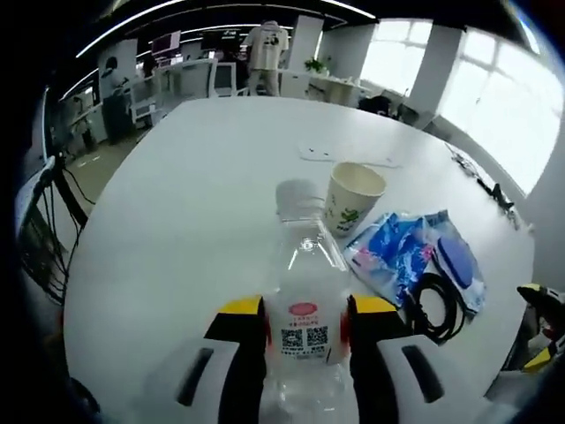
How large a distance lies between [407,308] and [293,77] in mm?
3034

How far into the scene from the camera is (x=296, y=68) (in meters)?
3.891

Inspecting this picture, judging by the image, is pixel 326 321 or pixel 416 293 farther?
pixel 416 293

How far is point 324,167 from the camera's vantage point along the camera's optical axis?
364 millimetres

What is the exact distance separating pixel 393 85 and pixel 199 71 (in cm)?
324.1

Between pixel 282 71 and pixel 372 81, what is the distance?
6.881 feet

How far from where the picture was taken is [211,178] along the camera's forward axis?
11.25 inches

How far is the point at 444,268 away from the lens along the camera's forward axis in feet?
0.772

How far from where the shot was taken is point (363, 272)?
0.203 metres

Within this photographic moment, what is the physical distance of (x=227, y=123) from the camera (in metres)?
0.455

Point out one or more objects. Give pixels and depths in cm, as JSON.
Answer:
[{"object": "white desk", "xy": [194, 203], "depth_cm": 24.4}]

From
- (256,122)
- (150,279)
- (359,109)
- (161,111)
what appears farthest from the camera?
(359,109)

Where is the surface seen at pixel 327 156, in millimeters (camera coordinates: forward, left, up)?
(398, -60, 136)

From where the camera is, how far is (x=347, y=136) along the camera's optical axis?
516 mm

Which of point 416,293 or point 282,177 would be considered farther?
point 282,177

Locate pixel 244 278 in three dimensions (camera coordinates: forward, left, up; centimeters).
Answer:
(18.8, 6.1, -6.5)

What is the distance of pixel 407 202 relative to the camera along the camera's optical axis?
0.341 meters

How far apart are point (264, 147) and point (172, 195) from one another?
0.723ft
